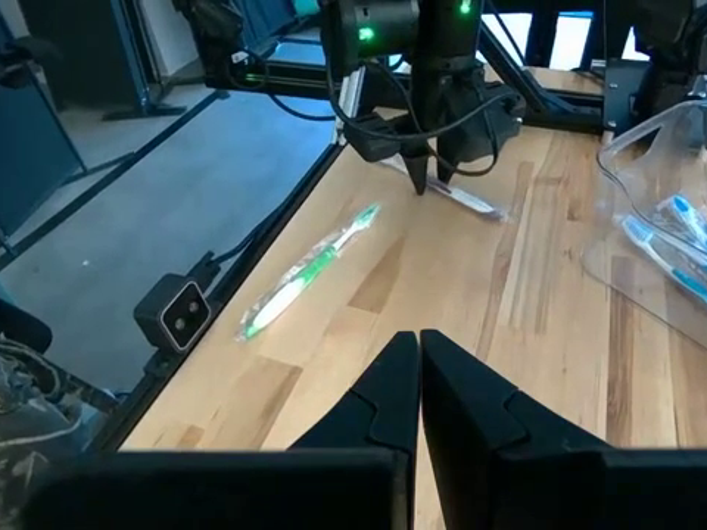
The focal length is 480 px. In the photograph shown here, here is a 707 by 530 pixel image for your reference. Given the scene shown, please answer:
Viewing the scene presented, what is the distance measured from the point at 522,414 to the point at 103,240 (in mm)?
1976

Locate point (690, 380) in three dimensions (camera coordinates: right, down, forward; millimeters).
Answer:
(245, 84, 331)

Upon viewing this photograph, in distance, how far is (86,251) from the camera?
1766 millimetres

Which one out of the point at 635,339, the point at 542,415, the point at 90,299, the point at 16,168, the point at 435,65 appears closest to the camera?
the point at 542,415

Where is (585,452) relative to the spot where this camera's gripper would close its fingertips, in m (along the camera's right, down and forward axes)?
(0.002, -0.004, -0.072)

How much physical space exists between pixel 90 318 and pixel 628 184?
5.054 ft

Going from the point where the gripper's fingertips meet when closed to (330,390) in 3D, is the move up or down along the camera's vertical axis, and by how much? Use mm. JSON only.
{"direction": "down", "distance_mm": 74}

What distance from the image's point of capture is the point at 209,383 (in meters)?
0.368

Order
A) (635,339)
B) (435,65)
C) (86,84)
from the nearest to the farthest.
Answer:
(635,339) → (435,65) → (86,84)

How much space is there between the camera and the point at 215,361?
0.382 metres

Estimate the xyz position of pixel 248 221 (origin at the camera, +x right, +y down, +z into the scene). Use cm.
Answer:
(-38.9, -16.2, 179.8)

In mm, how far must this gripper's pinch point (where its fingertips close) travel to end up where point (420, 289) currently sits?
311

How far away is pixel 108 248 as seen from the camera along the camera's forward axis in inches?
69.61

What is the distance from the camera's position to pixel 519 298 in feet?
1.313

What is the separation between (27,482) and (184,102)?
230.6 centimetres

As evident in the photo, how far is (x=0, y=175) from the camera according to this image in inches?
71.98

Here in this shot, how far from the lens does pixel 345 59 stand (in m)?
0.370

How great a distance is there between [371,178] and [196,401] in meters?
0.302

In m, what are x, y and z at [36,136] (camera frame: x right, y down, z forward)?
(-1.271, -0.517, 1.967)

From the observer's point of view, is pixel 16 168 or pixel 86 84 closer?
pixel 16 168

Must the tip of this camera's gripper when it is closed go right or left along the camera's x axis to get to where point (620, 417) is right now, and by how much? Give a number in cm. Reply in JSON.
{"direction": "right", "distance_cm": 16.8}

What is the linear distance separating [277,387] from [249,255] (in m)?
0.150

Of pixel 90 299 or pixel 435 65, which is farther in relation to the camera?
pixel 90 299

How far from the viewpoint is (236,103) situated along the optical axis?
252.4 cm

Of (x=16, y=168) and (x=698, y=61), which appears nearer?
(x=698, y=61)

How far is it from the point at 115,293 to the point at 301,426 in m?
1.462

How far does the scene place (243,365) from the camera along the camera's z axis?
37.6cm
